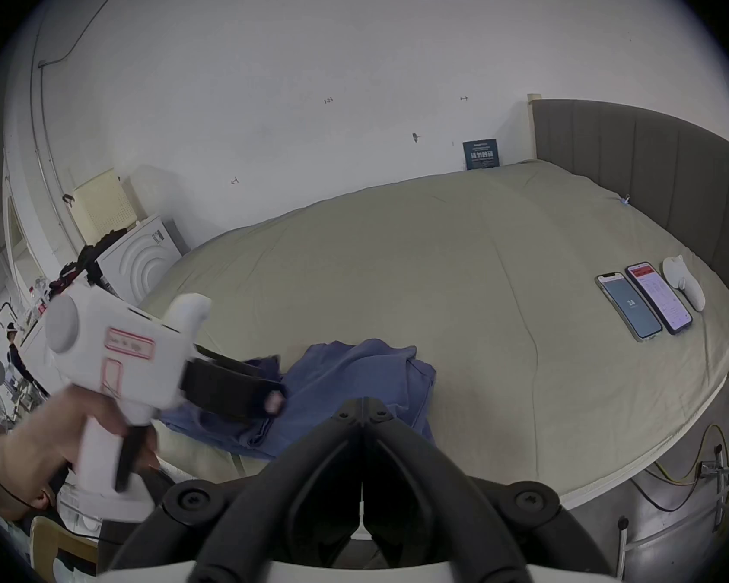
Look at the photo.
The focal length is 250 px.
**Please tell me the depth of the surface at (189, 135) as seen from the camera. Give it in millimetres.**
987mm

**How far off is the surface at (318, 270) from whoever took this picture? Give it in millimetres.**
553mm

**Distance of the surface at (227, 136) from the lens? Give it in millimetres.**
1009mm

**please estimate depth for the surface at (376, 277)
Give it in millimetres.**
469mm

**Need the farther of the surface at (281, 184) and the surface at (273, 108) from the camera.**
the surface at (281, 184)

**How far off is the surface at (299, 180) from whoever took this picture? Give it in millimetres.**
1159mm

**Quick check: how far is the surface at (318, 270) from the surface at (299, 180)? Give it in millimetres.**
835mm

